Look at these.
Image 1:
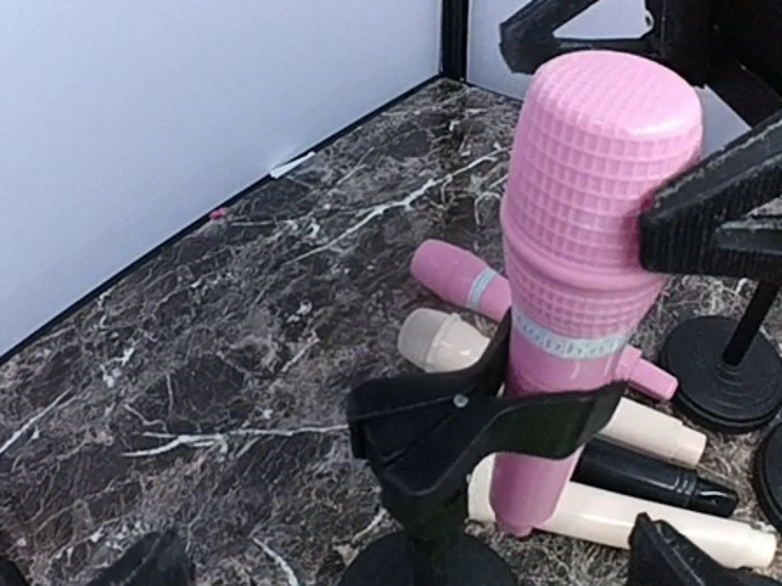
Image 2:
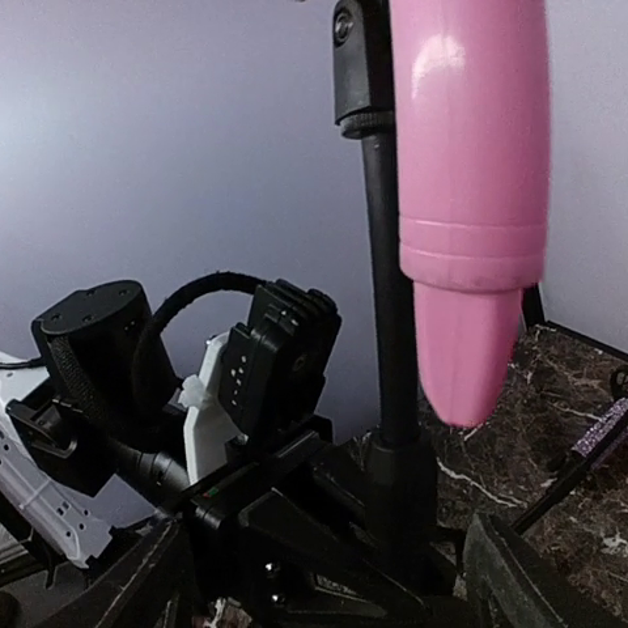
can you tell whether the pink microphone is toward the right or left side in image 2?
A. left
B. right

B. right

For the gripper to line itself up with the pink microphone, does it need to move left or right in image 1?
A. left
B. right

B. right

